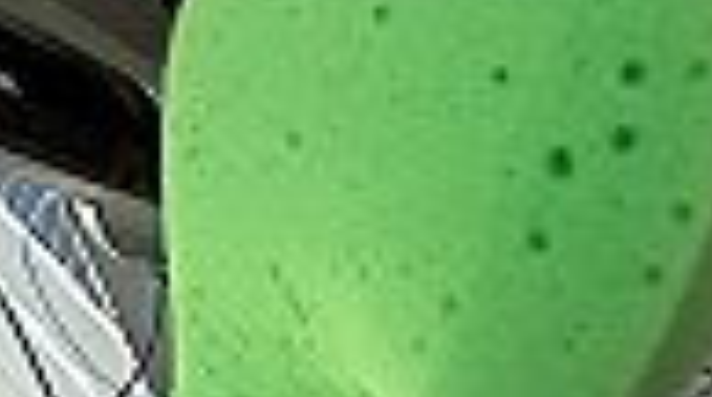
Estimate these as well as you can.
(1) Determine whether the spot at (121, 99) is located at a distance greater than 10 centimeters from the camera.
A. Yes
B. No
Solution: A
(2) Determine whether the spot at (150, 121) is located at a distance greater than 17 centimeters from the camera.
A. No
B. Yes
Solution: B
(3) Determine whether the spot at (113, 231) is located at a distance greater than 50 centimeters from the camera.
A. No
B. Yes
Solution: A
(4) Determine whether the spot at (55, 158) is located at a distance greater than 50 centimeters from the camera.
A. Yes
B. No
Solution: B
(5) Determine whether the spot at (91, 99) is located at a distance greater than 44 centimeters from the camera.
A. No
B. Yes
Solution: A
